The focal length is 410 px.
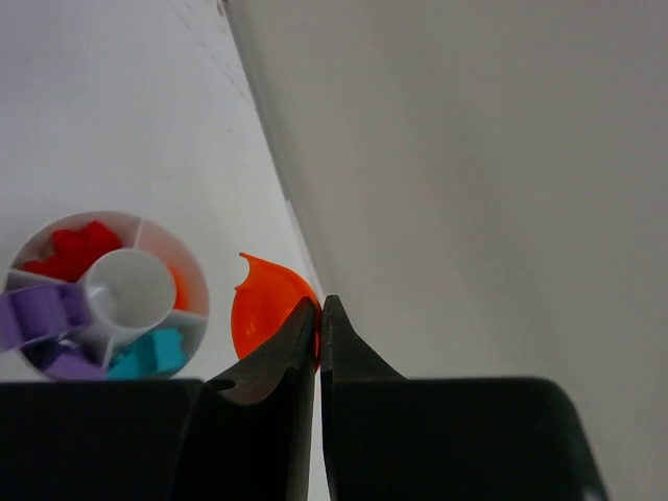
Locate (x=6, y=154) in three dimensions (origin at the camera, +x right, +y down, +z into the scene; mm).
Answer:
(-304, -91, 376)

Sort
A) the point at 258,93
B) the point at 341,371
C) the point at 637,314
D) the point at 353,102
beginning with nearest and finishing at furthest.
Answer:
the point at 341,371 → the point at 637,314 → the point at 353,102 → the point at 258,93

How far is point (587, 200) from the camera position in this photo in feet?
1.284

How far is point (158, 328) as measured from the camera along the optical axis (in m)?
0.335

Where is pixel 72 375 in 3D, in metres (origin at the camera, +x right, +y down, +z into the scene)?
(-0.172, 0.079, 0.266)

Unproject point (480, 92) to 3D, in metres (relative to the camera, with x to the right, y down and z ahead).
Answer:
(0.158, -0.176, 0.448)

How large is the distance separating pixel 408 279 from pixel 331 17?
378mm

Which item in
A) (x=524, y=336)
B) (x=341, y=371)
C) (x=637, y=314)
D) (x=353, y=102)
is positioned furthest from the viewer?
(x=353, y=102)

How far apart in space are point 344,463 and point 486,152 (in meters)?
0.467

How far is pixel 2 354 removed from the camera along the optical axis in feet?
0.880

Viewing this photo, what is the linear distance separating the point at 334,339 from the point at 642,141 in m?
0.394

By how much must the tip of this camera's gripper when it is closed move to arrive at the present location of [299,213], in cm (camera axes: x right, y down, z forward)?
(-5.1, -8.0, 48.3)

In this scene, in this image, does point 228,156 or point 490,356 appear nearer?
point 490,356

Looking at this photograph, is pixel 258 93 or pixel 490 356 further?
pixel 258 93

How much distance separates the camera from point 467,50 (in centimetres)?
45.3

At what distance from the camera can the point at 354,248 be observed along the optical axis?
1.901ft

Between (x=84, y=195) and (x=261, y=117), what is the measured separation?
1.034 feet

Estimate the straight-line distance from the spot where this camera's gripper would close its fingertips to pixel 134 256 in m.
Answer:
0.219

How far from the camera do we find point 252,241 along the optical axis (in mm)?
545

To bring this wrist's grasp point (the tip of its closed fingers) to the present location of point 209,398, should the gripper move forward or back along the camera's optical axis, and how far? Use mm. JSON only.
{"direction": "back", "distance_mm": 113}

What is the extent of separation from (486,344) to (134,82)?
524 millimetres

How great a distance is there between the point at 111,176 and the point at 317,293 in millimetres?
307

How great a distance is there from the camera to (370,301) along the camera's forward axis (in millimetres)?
570

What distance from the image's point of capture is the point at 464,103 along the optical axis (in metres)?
0.460

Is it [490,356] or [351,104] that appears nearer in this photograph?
[490,356]

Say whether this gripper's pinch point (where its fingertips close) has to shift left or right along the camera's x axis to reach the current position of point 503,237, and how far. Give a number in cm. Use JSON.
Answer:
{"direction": "right", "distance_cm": 18.7}

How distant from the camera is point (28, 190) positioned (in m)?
0.379
